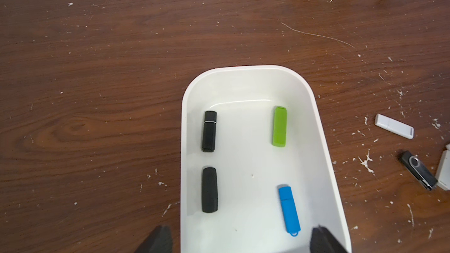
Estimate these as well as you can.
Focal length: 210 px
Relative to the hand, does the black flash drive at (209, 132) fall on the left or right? left
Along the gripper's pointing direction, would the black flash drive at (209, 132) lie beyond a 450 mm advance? No
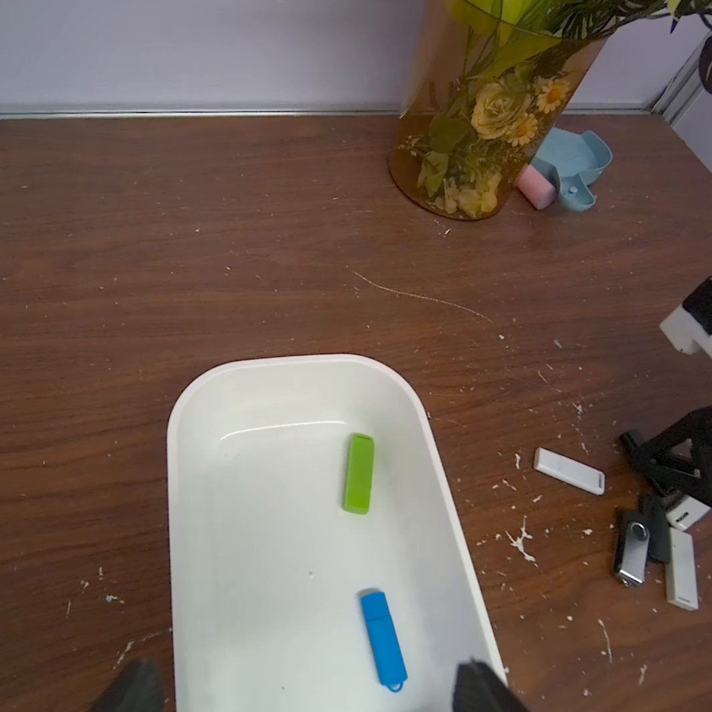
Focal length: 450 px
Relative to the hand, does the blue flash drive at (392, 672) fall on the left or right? right
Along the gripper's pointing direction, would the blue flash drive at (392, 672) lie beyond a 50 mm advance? Yes
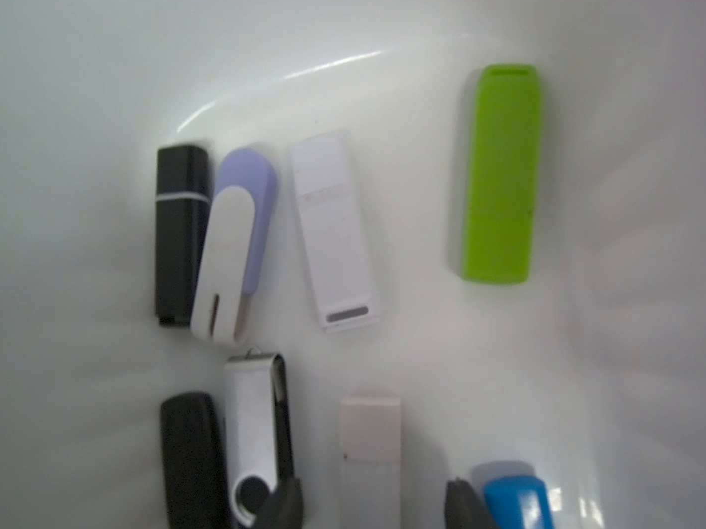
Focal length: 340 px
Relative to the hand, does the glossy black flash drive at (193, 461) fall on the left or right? left
